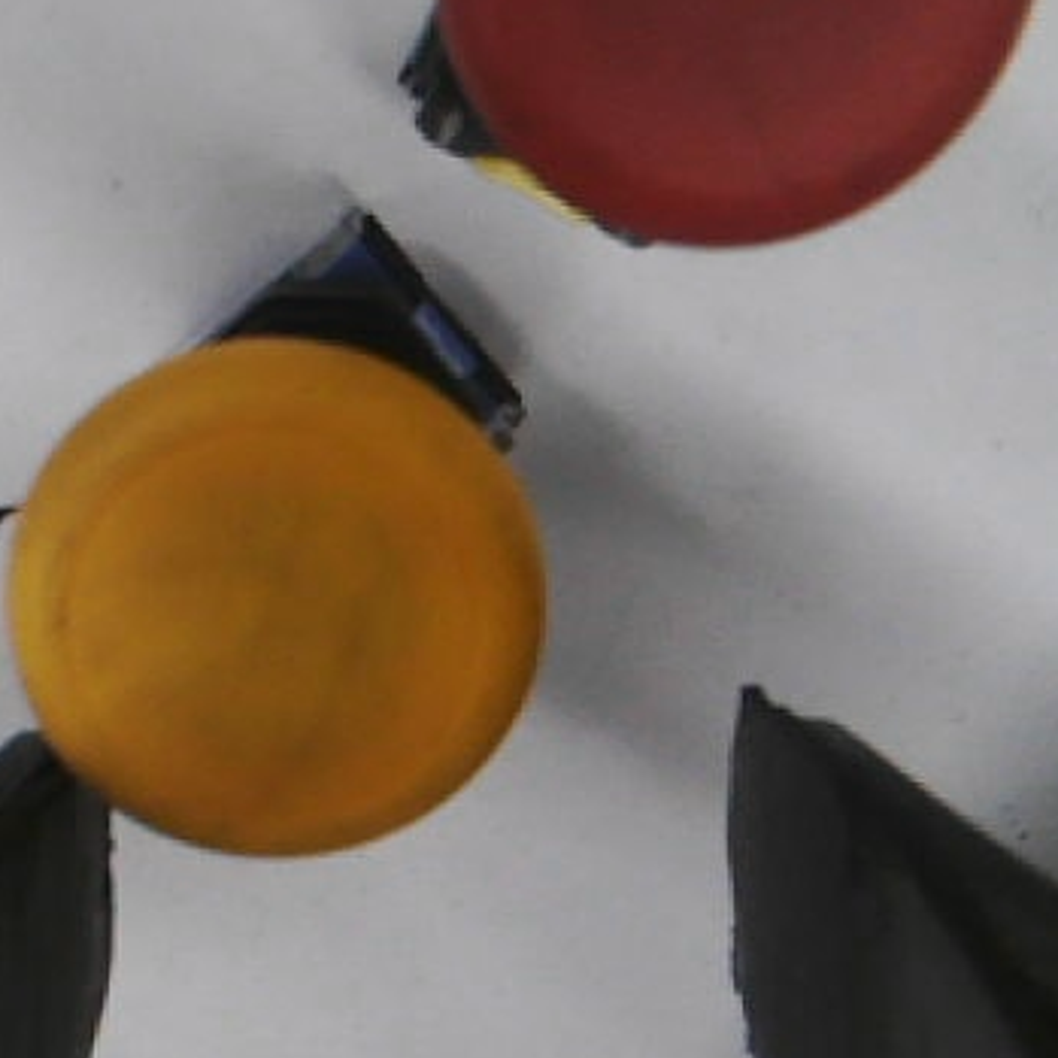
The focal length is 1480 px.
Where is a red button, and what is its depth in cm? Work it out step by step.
Location: (723, 25)
Edge pixels: (444, 33), (1017, 33)
Span in the image = 1017 - 444 = 573 px
Physical span: about 3.7 cm
Distance from the camera = focal length * physical span / span in the image = 1480 * 3.7 / 573 = 9.6 cm
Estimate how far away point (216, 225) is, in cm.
17.0
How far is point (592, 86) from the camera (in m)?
0.10
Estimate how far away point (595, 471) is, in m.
0.18
